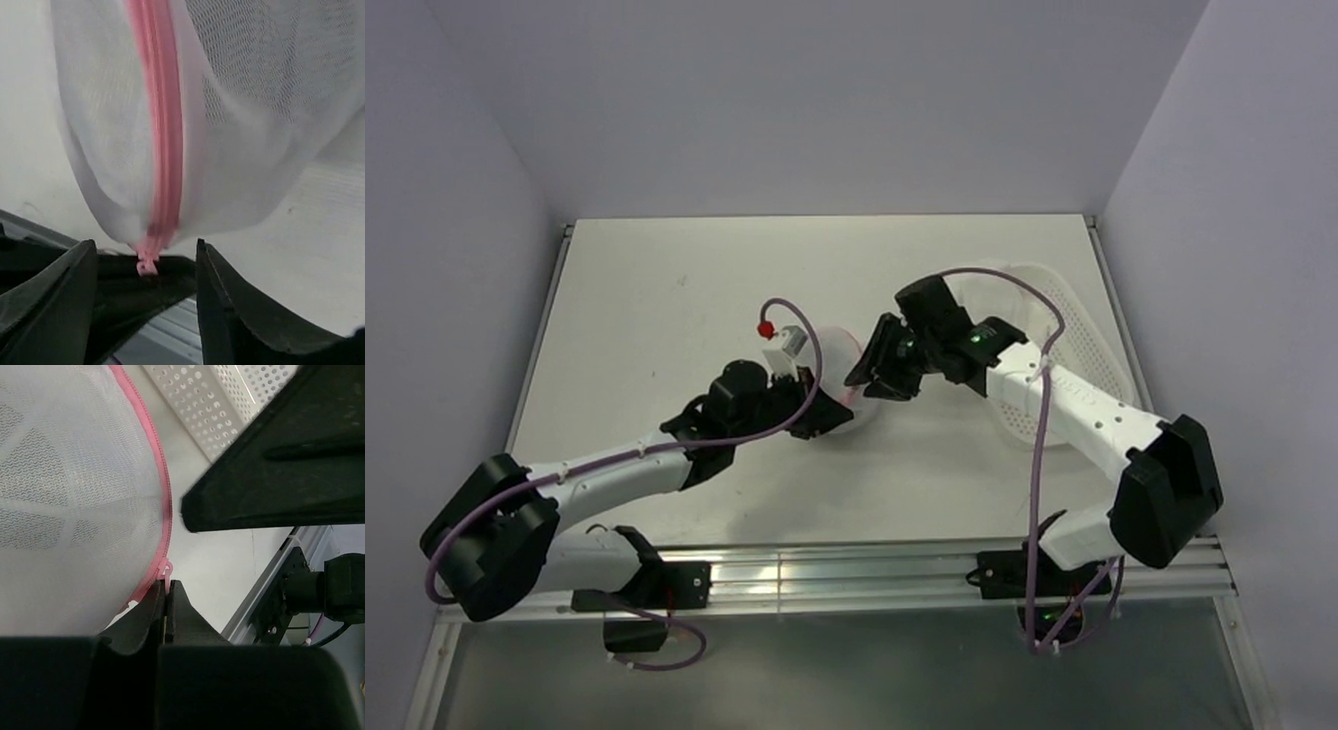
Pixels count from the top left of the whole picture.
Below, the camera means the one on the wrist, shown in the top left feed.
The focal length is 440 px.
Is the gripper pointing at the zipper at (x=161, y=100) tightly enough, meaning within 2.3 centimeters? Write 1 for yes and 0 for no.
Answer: 0
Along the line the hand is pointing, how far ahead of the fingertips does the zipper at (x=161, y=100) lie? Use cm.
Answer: Approximately 1.5 centimeters.
